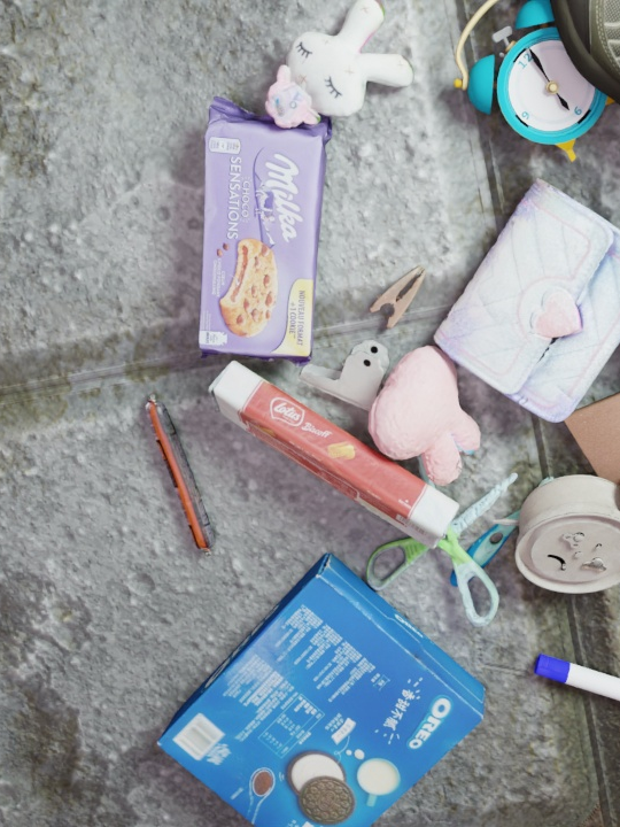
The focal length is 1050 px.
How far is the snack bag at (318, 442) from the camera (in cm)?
87.1
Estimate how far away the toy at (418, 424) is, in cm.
85.9
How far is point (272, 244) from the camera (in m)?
0.821
